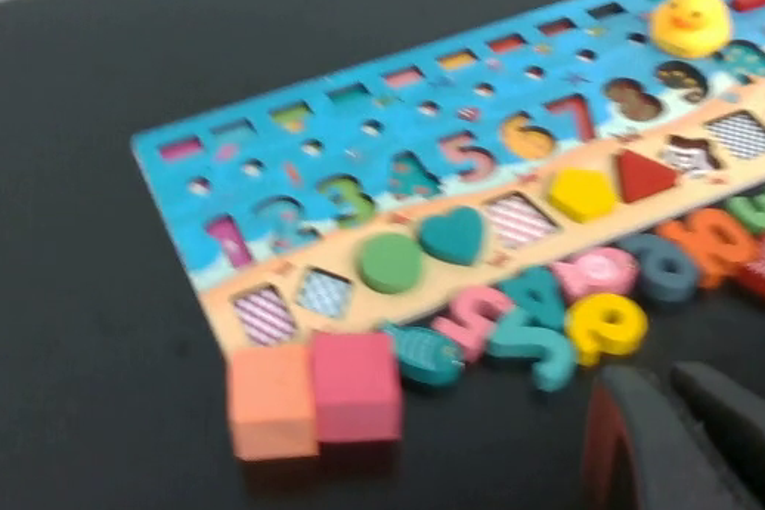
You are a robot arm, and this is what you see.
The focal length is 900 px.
What's the minimum gripper opening that fits around the yellow pentagon seen at x=584, y=194?
37 mm.

How wide is the orange cube seen at x=272, y=408 from the gripper's point of view?
35 mm.

Of the yellow pentagon seen at x=584, y=194 and the teal fish seen at x=429, y=357, which is a longer way from the camera?
The yellow pentagon.

